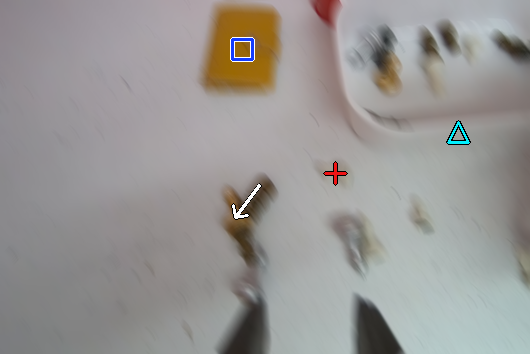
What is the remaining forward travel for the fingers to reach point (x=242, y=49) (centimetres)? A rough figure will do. 30
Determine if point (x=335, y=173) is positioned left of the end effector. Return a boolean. false
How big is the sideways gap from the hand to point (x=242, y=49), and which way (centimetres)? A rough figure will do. 7 to the left
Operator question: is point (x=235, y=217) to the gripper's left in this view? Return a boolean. true
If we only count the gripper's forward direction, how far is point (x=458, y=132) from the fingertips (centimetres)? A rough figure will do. 18
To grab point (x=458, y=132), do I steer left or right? right
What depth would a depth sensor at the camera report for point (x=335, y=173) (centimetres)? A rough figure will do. 30
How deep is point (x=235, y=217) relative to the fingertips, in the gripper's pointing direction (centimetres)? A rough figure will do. 15
